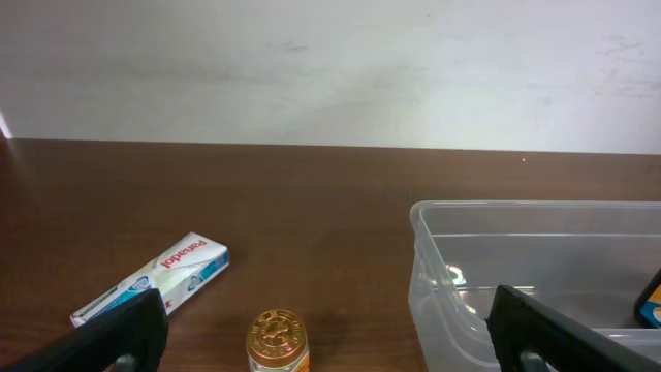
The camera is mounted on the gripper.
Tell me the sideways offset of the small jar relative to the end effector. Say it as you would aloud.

four centimetres left

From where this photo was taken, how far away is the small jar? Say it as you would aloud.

twenty-two centimetres

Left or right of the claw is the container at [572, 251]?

right

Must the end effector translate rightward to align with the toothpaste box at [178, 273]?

no

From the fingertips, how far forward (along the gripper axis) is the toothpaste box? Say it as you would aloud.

sixteen centimetres

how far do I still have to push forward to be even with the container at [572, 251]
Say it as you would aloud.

eighteen centimetres

